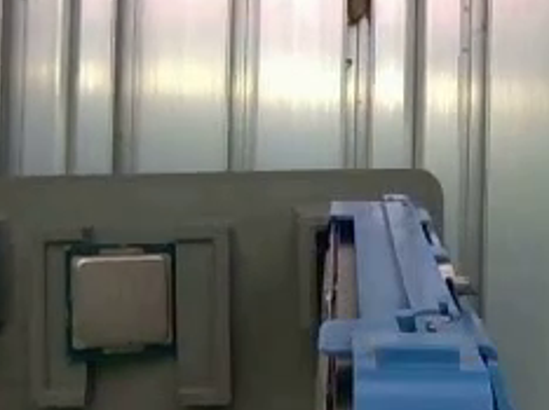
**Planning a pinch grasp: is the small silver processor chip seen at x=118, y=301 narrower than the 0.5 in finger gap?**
no

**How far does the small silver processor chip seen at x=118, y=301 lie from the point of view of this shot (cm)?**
30.3 cm

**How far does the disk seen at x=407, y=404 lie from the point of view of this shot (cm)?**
11.1 cm

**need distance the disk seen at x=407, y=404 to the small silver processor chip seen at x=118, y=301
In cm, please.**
20.8 cm

